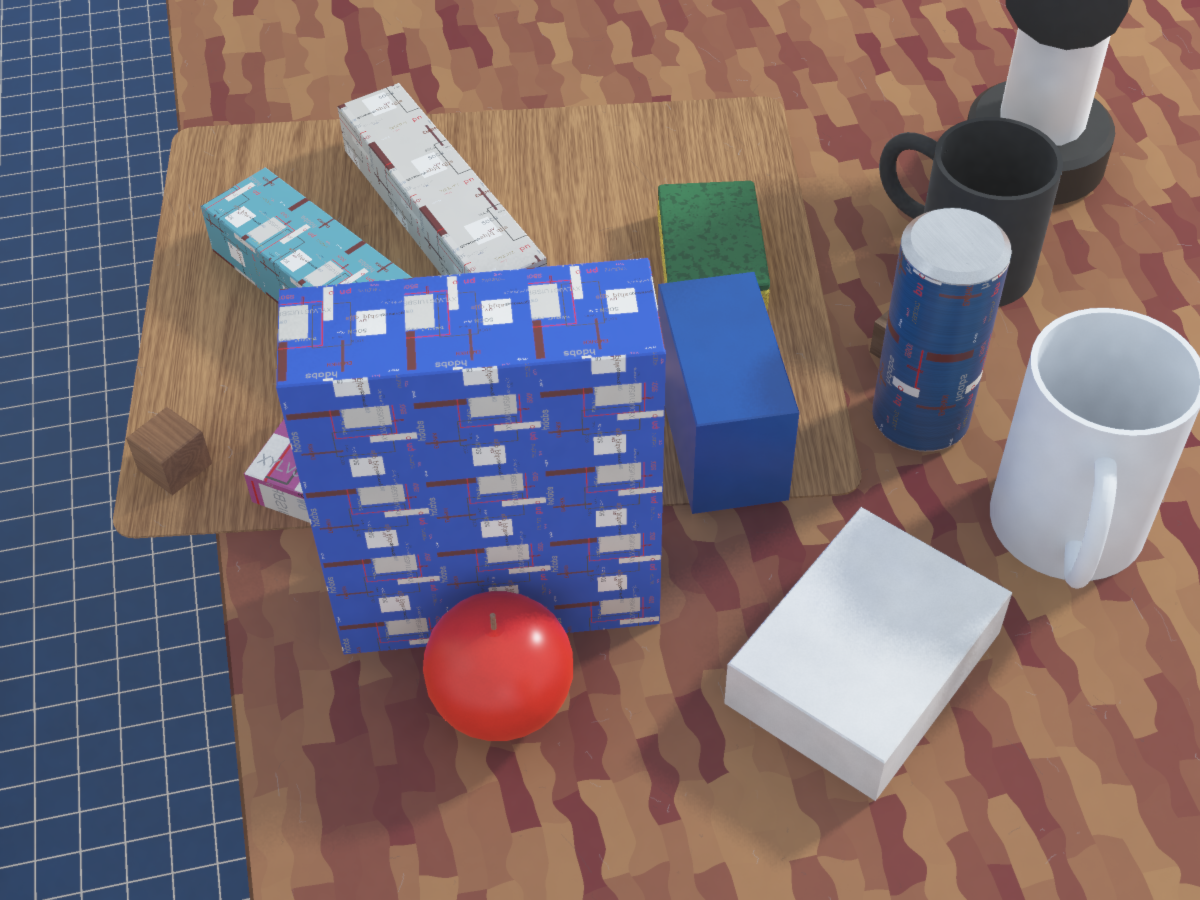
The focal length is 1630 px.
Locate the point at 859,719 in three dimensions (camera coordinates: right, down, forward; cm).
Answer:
(11.7, 12.1, 73.6)

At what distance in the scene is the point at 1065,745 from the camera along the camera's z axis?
0.767m

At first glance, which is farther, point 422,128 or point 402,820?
point 422,128

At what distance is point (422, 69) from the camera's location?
1.099 m

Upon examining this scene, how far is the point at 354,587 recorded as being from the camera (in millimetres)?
762

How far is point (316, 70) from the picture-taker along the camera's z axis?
3.608ft

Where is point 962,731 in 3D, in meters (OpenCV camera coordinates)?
(0.171, 0.133, 0.773)

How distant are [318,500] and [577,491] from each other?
11.3 centimetres

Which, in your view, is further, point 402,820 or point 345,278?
point 345,278

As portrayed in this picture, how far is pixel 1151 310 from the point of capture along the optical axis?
946mm

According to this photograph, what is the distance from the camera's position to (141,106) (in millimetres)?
2325

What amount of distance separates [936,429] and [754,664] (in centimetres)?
18.6

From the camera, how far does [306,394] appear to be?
65.7 centimetres

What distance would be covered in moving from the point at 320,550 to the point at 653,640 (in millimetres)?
175

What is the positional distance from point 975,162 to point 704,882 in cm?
45.7

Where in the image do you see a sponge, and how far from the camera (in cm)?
(711, 232), 95.4 cm

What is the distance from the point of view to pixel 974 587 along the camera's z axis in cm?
78.1

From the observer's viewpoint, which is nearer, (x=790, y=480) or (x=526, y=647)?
(x=526, y=647)
